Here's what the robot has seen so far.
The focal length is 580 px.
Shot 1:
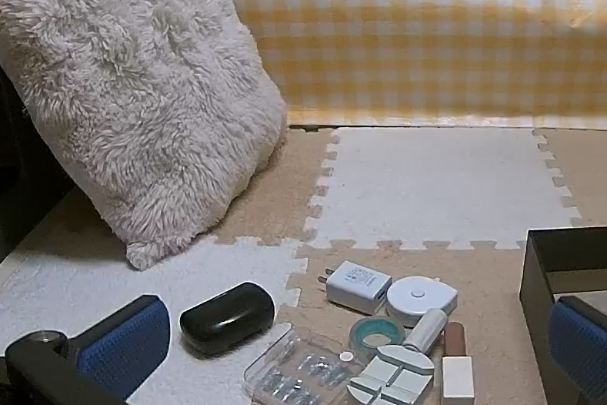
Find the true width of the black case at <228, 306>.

about 4 cm

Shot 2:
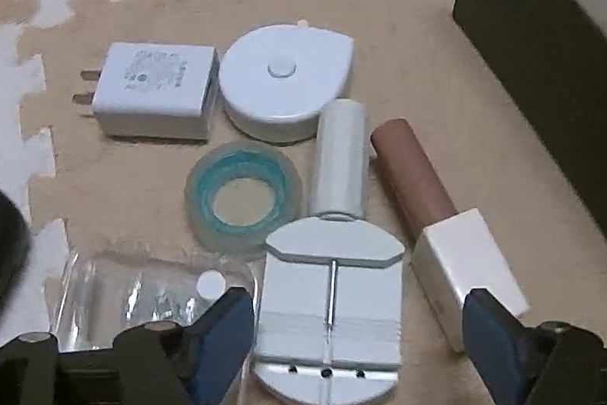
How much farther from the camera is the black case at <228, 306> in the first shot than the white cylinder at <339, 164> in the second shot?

24 cm

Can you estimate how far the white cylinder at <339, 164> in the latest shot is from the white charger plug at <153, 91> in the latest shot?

about 8 cm

